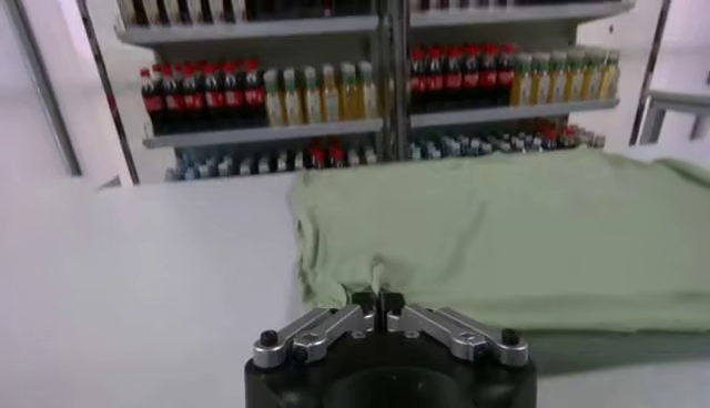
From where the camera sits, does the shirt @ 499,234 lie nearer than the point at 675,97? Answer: Yes.
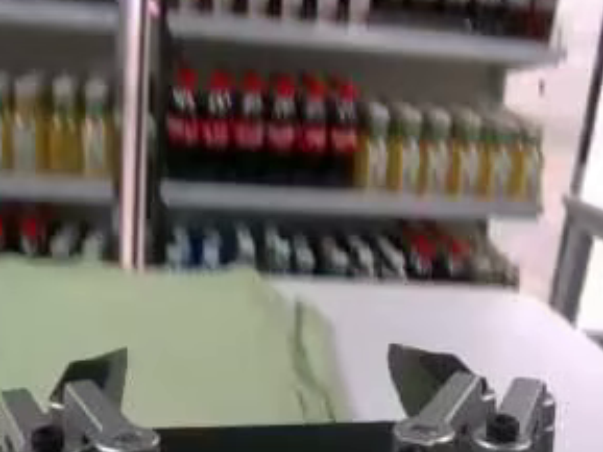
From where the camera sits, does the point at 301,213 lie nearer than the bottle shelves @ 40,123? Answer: No.
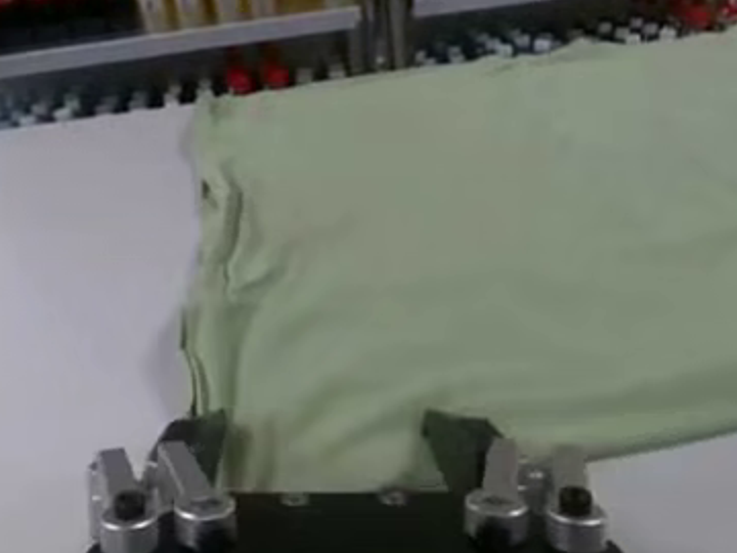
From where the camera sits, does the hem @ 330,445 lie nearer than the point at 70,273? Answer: Yes.
